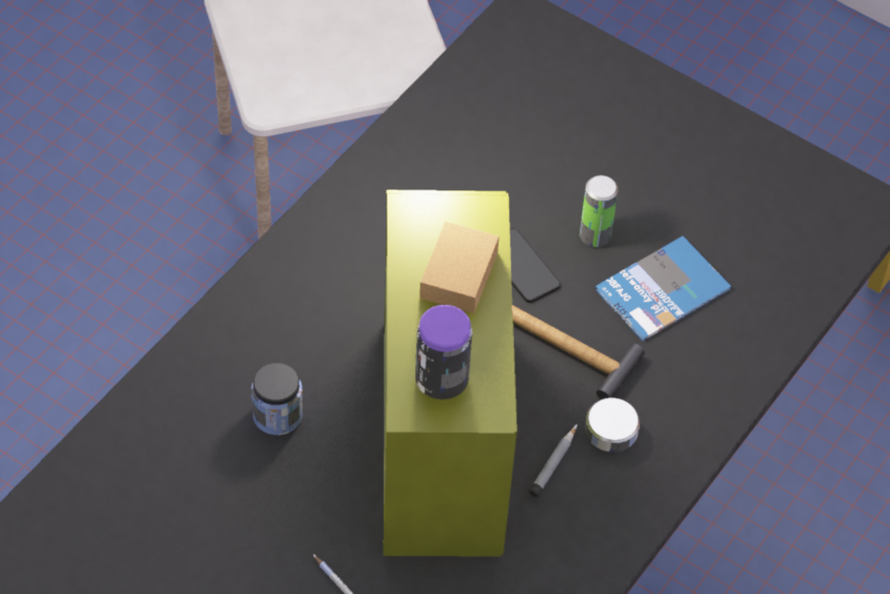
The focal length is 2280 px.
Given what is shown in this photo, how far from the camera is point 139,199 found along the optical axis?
4936 millimetres

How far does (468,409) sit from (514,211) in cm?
73.2

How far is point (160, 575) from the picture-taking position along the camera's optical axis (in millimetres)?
3462

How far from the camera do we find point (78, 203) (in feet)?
16.152

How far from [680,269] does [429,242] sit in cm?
58.9

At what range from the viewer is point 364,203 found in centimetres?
389.9

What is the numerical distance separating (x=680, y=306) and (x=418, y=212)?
0.564 metres

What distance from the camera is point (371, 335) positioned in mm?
3737

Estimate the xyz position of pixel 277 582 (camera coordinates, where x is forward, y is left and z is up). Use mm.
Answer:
(3462, 254, -432)

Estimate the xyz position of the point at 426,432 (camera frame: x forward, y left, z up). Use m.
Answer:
(3.217, 0.025, -0.191)

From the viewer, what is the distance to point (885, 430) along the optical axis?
15.259 ft

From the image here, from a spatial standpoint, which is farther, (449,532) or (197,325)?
(197,325)

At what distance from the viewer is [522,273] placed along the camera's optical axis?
381.2cm

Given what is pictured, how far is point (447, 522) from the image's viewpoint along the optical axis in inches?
134.51

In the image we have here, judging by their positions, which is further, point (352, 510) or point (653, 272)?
point (653, 272)

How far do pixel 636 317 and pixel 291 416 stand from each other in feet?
1.985

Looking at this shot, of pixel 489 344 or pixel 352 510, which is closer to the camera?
pixel 489 344

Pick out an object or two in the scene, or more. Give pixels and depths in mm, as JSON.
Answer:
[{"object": "can", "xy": [598, 211], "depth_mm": 3777}, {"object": "marker", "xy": [552, 464], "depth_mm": 3584}]
